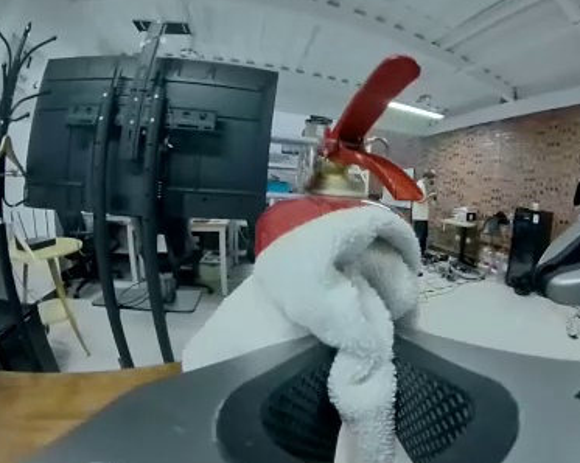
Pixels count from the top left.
The cloth at x=364, y=297 or the surface at x=487, y=118, which one's closer?
=> The cloth at x=364, y=297.
Say how far the cloth at x=364, y=297 is from the red handle at x=378, y=101. In millimeters, please. Roughly is fine.
=> 110 mm.
What's the camera's distance to the red handle at x=378, y=101, in millimeters? Roughly is fine.
=> 118 mm.
What's the camera's distance to the surface at x=364, y=302, in millimeters? Roughly is fine.
=> 89 mm.
Camera-to-surface at x=565, y=106 range, in millimeters? Roughly is fine.
=> 1330 mm.
What's the distance from my viewpoint to the surface at x=490, y=151, in millimeters? Roughly is fine.
=> 2548 mm.
How far away does the surface at x=352, y=353 sit from the point where this was shot, in millimeters? Roughly is fine.
=> 83 mm.
